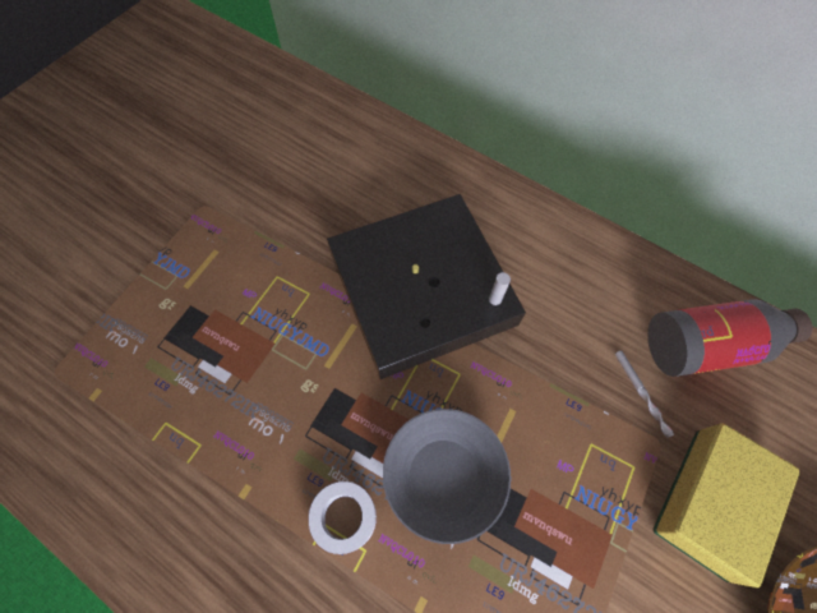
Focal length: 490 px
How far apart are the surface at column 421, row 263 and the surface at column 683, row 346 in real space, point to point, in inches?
9.1 inches
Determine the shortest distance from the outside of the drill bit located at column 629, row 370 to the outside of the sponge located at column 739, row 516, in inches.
0.7 inches
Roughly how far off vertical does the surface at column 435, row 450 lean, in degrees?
89°
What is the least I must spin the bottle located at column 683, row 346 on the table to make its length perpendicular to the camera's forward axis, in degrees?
9°
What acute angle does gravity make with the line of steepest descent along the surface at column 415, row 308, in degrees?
90°
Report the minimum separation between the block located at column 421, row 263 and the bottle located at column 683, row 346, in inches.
4.6 inches
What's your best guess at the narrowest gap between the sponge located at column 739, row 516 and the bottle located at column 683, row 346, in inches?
1.8 inches
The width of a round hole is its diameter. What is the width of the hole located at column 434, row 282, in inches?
0.4 inches
